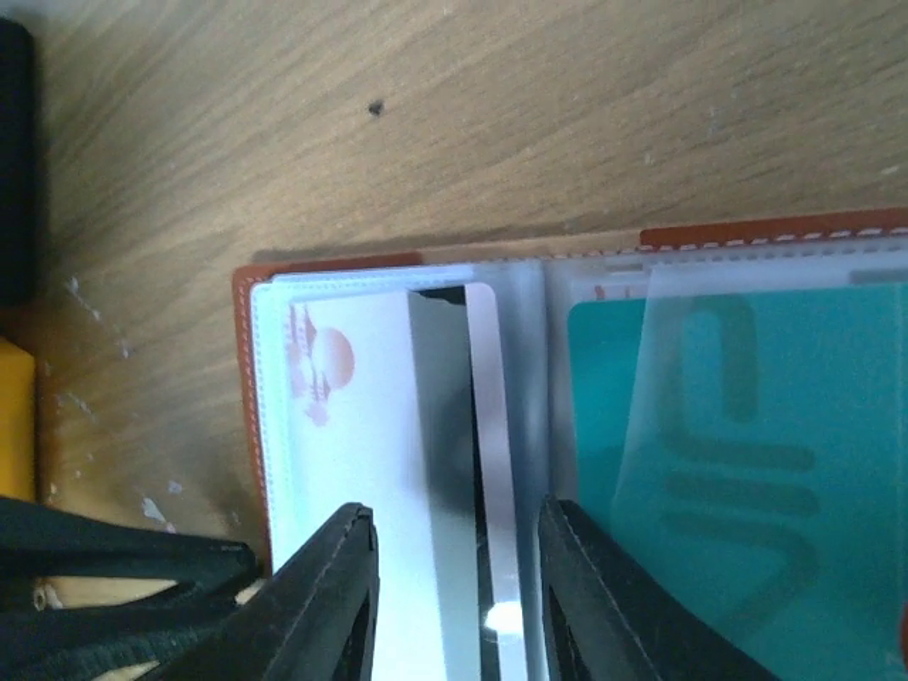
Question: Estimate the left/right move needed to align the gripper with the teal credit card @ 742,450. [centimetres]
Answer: right: 4.1

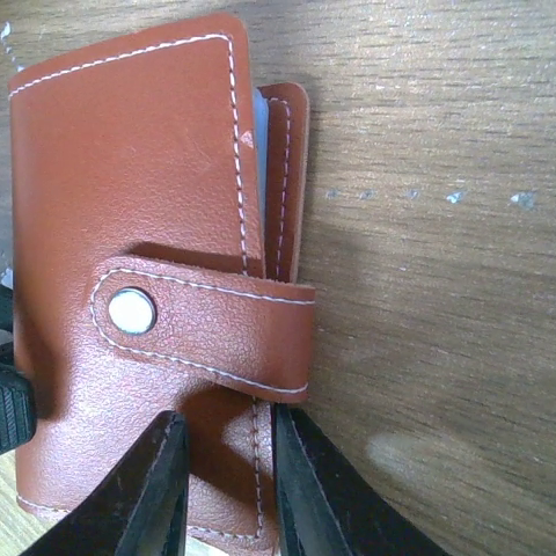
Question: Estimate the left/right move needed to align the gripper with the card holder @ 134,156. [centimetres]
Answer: left: 1.9

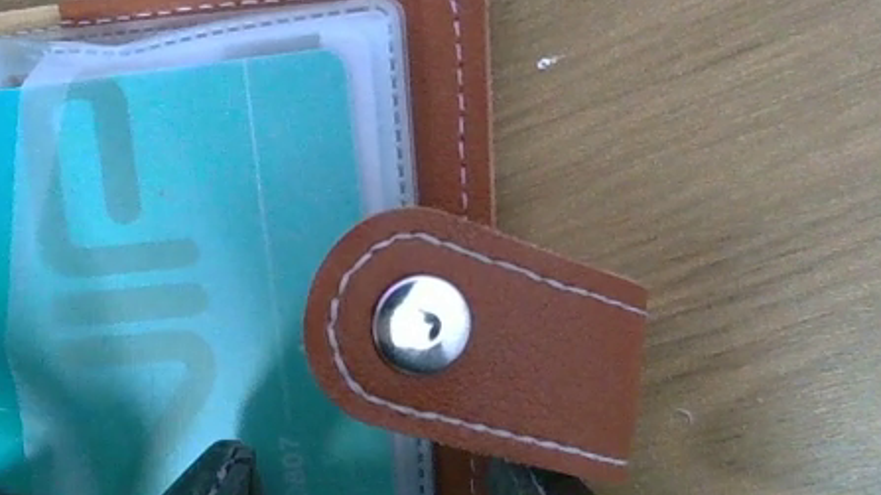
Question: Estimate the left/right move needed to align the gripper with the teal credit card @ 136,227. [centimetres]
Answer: left: 3.0

